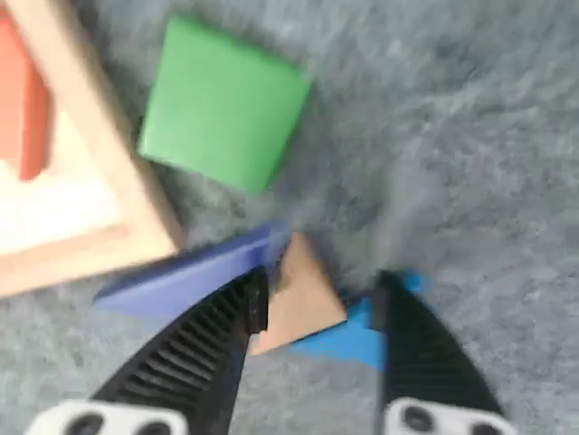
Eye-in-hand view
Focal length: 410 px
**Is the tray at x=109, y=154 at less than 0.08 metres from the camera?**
No.

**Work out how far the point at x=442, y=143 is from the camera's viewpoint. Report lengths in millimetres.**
112 millimetres.

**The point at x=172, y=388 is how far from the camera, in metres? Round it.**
0.08 metres.

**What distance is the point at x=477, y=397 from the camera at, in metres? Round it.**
0.08 metres.

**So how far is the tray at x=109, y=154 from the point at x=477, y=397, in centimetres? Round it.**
10 centimetres.

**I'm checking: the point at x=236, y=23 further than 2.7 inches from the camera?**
Yes.

